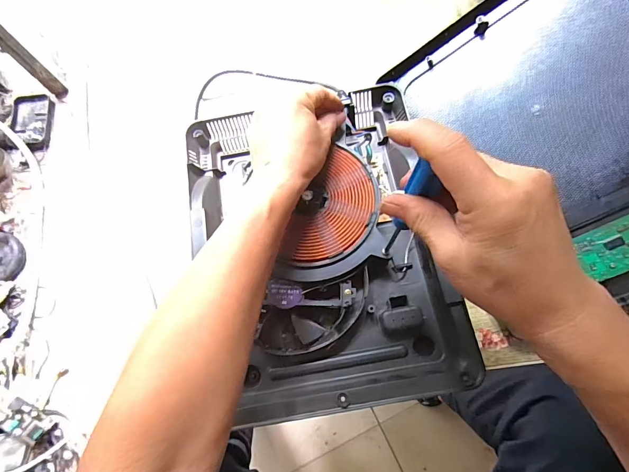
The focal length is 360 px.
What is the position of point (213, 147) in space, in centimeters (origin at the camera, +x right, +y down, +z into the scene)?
(-13.2, -11.6, 47.6)

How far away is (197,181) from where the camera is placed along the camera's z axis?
17.46 inches

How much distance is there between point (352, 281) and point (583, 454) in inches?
10.33

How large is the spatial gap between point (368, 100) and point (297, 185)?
0.659ft

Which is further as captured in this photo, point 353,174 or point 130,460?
point 353,174

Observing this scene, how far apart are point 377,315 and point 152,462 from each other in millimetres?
250

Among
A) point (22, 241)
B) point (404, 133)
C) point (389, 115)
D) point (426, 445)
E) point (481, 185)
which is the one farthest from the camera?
point (22, 241)

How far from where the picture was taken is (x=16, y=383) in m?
0.83

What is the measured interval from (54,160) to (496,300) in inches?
47.89

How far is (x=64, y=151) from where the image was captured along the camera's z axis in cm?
104.9

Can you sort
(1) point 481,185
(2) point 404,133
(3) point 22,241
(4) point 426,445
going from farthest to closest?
(3) point 22,241
(4) point 426,445
(2) point 404,133
(1) point 481,185

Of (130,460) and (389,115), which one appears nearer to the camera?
(130,460)

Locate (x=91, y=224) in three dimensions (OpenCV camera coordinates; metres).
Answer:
(-0.621, -0.033, 1.012)

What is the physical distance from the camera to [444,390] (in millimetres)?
345

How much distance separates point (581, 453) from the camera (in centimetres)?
33.3

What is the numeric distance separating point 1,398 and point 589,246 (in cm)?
107.8

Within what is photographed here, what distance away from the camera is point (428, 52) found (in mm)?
460

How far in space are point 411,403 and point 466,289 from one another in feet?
2.16

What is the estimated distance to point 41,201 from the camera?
100.8 cm

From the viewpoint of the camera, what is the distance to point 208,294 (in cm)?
26.0

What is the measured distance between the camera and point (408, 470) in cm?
76.5

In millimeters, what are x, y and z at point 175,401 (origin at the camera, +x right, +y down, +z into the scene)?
(-85, 101, 222)

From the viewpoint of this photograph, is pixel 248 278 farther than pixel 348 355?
No
